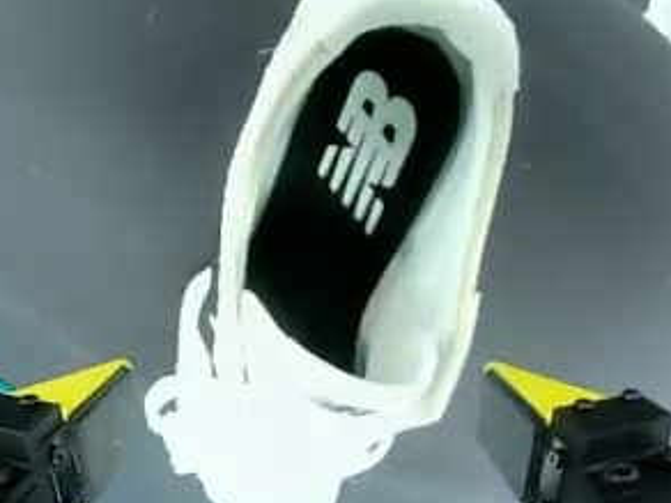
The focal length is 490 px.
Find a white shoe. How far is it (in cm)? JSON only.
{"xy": [373, 143], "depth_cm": 18.9}
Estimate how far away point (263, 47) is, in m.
0.216
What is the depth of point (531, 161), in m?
0.222
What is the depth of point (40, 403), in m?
0.073
